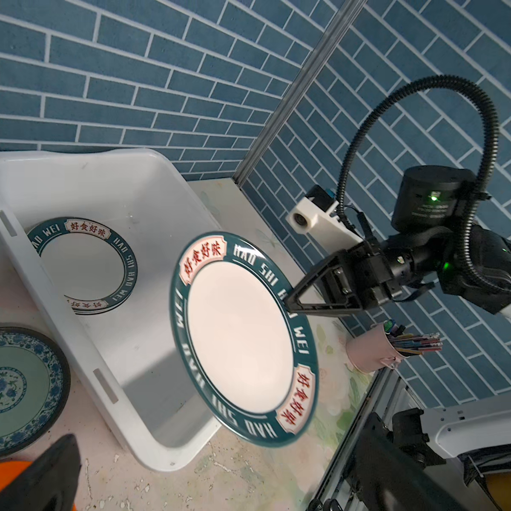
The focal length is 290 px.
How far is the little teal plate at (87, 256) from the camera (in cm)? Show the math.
Physical span ≈ 18.1 cm
Edges: (62, 217), (117, 305)
Apparent span = √((117 - 62)² + (305 - 217)²) = 104 px
Distance from the camera = focal length × physical span / apparent span = 290 × 18.1 / 104 = 50.5 cm
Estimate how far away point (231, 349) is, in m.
0.25
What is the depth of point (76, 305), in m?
0.44
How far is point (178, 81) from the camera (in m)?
0.56
